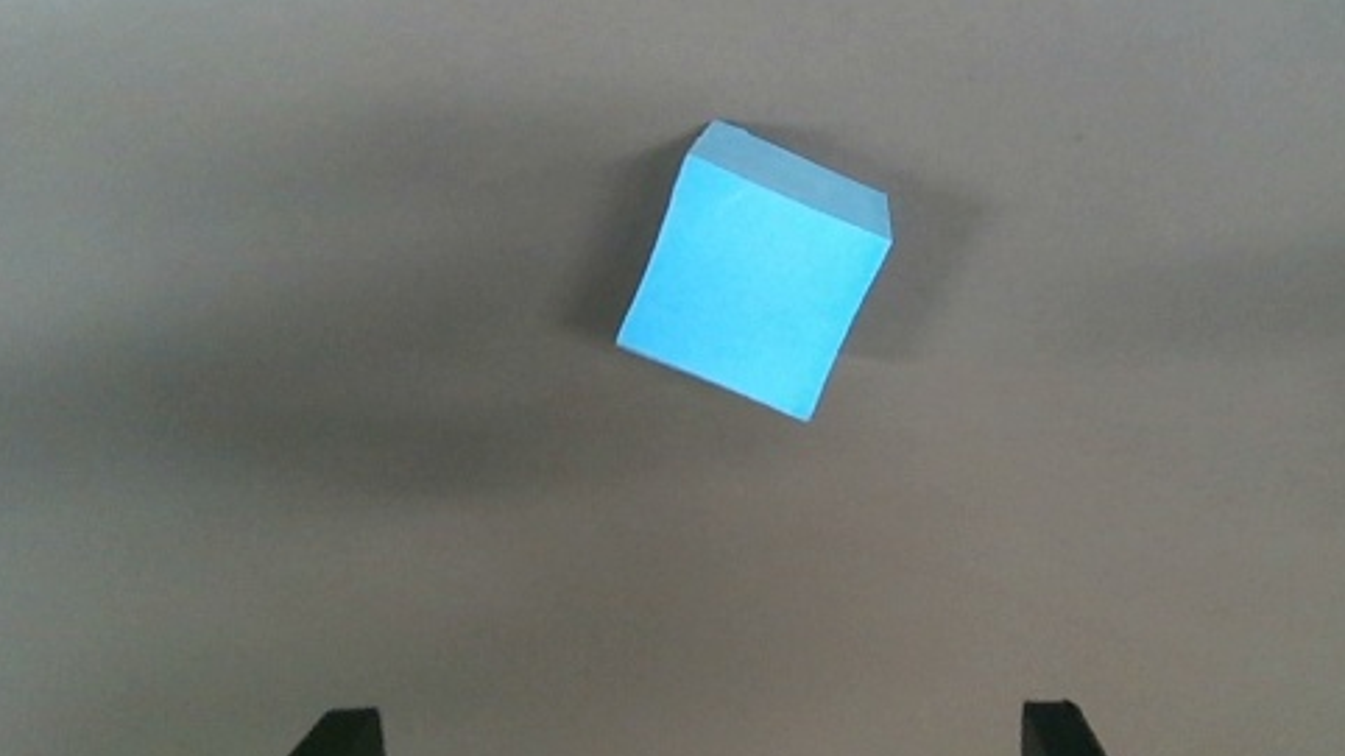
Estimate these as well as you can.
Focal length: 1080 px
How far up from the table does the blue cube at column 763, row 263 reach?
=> about 83mm
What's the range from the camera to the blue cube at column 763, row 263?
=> about 282mm
